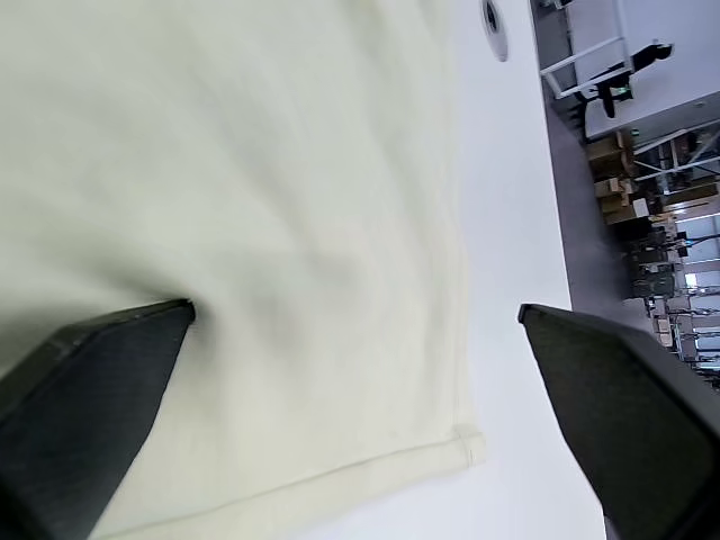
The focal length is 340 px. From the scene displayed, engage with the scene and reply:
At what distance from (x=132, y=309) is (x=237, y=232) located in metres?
0.037

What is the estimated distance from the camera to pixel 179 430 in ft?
0.292

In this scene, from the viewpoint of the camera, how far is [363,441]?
0.135 metres

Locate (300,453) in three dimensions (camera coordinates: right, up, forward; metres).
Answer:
(-0.019, -0.054, 0.113)

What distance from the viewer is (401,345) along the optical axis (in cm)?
15.9

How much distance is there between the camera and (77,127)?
80 mm

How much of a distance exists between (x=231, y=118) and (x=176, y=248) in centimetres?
4.7

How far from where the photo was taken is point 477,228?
0.241 meters

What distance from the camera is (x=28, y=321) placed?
72 millimetres

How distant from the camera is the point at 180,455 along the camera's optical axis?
0.089 metres

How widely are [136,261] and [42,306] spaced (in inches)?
0.82

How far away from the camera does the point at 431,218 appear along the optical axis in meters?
0.192

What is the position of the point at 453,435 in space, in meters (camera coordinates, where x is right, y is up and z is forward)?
(0.050, -0.078, 0.182)

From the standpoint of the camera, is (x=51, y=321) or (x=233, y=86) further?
(x=233, y=86)

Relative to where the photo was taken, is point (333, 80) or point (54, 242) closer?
point (54, 242)

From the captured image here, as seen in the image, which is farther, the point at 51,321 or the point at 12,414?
the point at 51,321

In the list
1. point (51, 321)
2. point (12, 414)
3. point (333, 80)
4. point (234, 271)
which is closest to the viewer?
point (12, 414)

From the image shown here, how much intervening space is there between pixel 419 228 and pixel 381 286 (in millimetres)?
46

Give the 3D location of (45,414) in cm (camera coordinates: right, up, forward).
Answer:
(-4.6, -1.8, 4.9)

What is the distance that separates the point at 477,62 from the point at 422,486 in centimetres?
31.8

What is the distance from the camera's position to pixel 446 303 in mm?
193

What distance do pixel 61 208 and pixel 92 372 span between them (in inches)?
1.69

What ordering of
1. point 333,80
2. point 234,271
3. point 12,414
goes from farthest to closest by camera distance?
point 333,80 > point 234,271 > point 12,414
